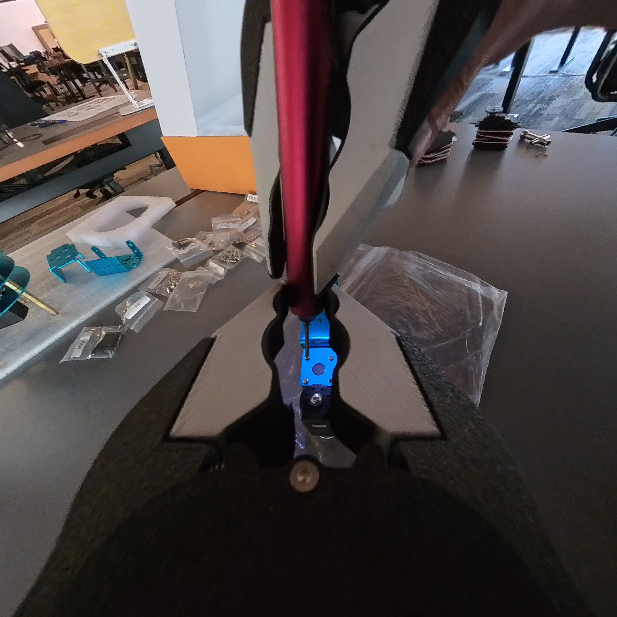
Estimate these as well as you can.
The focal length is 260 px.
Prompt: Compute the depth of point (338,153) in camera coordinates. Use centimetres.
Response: 9.6 cm or so.

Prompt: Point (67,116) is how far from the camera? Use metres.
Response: Roughly 1.138 m from the viewpoint.

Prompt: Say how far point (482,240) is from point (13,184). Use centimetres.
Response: Roughly 139.0 cm in a straight line.

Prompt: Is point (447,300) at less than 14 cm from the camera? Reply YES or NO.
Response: NO.

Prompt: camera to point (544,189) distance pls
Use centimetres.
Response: Approximately 31.2 cm.

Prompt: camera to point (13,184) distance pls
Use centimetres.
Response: That's 88.9 cm.

